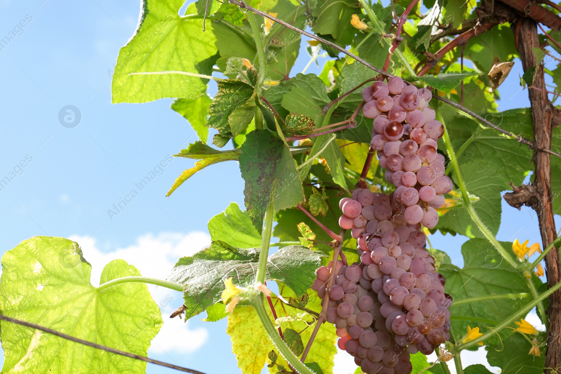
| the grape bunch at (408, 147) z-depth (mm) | 525 |
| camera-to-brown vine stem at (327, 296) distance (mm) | 560 |
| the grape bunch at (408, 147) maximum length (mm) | 141 |
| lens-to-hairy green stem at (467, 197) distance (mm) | 660 |
